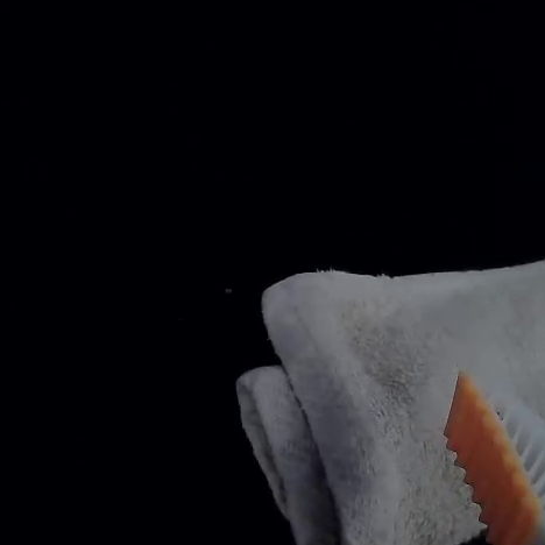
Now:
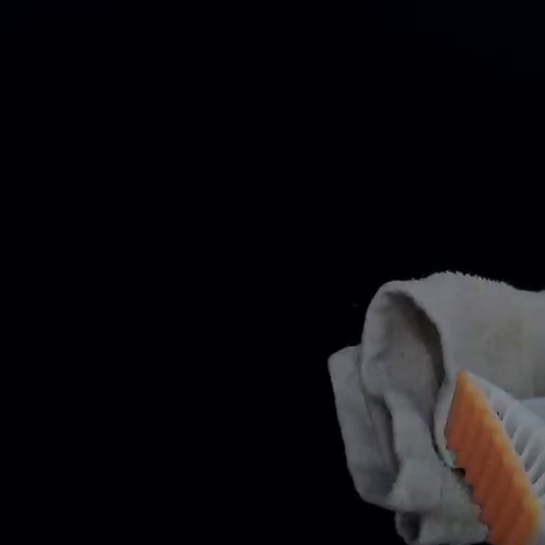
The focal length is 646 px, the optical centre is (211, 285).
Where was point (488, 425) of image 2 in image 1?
on the gripper
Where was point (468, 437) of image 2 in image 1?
on the gripper
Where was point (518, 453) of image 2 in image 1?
on the gripper
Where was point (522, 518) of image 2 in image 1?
on the gripper
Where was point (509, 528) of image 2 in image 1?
on the gripper
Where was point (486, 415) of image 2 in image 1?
on the gripper
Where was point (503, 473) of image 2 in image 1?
on the gripper
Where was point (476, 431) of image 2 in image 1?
on the gripper
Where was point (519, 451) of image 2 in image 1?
on the gripper
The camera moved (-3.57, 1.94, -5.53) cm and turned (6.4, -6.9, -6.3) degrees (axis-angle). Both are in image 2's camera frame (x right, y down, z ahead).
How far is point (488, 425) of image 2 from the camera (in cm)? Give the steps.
In image 1: it moves with the camera, so can't triangulate
Depth by eye ≈ 10.3 cm
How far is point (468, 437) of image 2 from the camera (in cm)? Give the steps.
In image 1: it moves with the camera, so can't triangulate
Depth by eye ≈ 11.3 cm
